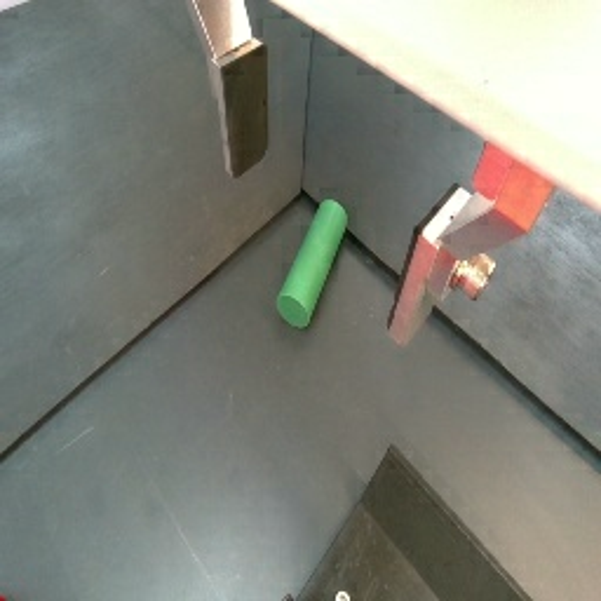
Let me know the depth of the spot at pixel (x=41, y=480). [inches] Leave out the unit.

10.9

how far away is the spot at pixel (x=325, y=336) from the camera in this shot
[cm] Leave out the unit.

33.4

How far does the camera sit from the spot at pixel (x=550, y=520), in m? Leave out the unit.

0.263

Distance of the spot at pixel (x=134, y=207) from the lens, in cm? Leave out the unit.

31.8

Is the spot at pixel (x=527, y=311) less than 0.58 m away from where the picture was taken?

Yep.

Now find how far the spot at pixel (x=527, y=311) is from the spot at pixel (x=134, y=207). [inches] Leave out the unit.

13.3

